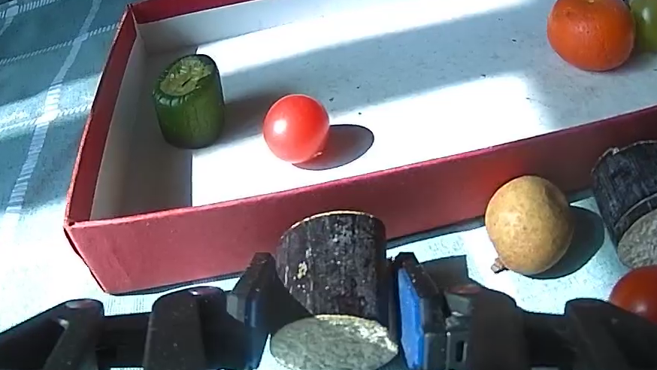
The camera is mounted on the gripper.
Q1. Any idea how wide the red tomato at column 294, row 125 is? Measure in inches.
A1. About 1 in.

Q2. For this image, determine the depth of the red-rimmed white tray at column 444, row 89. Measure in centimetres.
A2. About 26 cm.

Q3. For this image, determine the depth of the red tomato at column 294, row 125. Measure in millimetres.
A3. About 211 mm.

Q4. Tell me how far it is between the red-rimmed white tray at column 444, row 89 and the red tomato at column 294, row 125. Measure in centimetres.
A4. About 8 cm.

